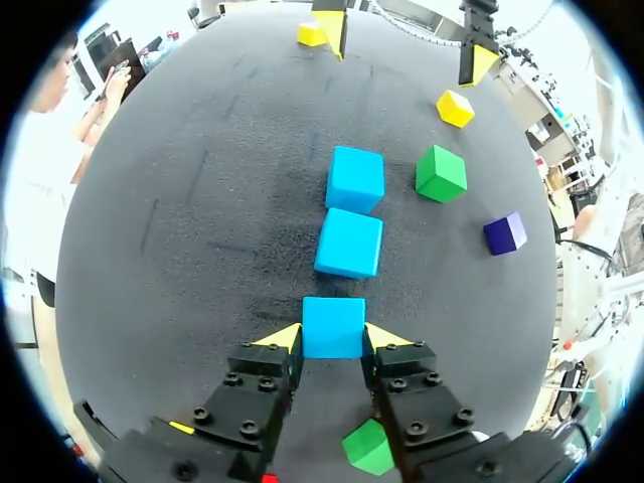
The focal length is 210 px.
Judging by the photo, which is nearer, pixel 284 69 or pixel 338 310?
pixel 338 310

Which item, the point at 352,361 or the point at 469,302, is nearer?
the point at 352,361

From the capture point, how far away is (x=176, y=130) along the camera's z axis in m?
0.135

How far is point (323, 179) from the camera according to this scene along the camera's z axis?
144mm

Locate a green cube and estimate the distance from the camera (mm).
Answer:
[441,173], 128 mm

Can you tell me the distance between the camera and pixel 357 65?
0.616ft

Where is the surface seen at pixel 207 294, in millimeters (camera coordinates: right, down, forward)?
(-79, 31, 115)

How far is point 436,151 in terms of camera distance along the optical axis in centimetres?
13.2

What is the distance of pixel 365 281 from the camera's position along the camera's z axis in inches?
5.27

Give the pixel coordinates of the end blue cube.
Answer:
(333,324)

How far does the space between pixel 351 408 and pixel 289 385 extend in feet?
0.246

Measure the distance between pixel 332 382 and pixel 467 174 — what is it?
0.713 feet

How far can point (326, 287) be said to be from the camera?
0.424ft

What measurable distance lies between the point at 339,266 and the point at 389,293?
5.1 cm

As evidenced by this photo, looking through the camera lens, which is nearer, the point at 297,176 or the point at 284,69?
the point at 297,176

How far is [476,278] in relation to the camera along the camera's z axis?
14.9 centimetres

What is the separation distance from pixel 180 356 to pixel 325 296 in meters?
0.111

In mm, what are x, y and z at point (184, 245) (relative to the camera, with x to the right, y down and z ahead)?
(-100, -1, 119)

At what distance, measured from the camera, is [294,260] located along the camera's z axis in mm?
129
